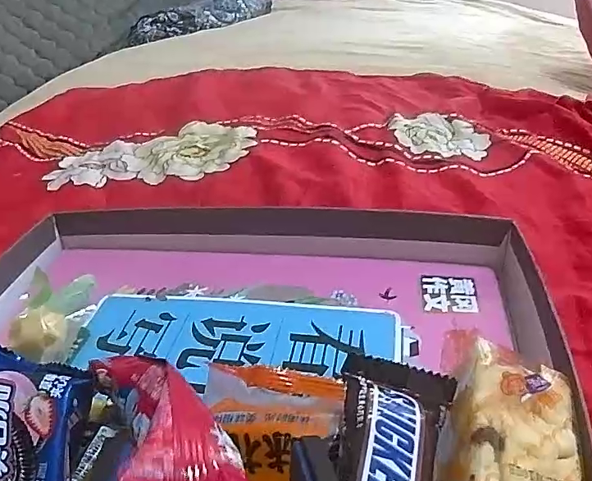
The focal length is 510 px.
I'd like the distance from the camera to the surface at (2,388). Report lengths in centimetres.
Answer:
Close to 15 cm.
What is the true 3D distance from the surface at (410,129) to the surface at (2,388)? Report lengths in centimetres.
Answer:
That's roughly 39 cm.
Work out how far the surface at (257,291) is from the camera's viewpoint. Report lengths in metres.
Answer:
The camera is 0.27 m from the surface at (257,291).
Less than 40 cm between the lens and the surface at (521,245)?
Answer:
Yep.
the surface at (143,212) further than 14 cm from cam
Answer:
Yep.
